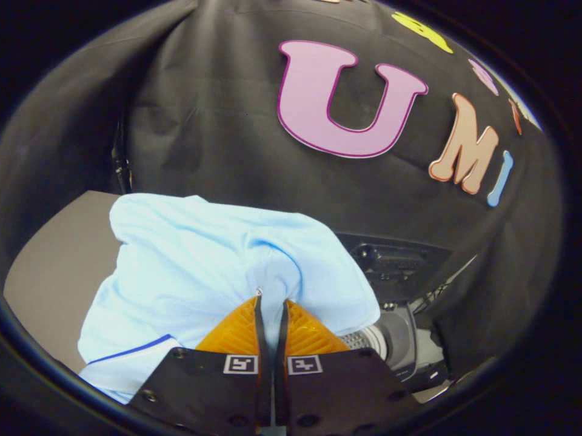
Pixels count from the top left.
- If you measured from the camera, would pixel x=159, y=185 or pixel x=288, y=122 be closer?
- Pixel x=288, y=122.
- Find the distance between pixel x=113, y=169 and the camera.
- 31.8 cm.
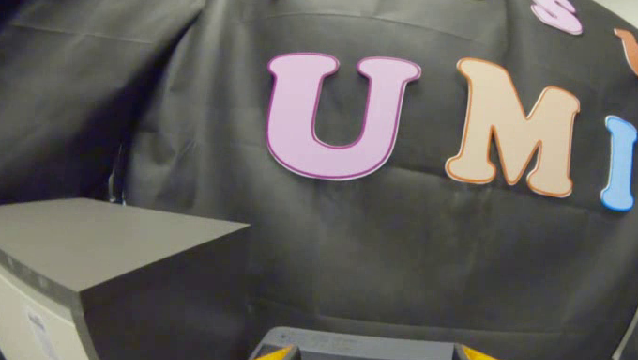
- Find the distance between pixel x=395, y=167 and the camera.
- 53.5 cm.
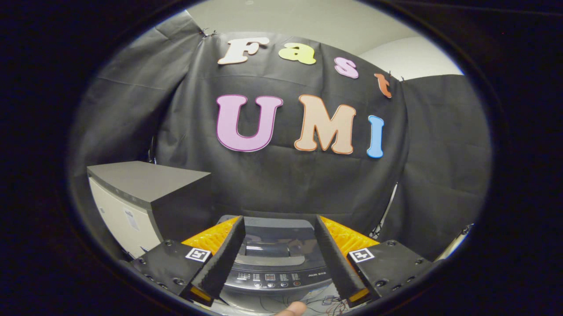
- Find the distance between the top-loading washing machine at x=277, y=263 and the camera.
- 30.5 cm.
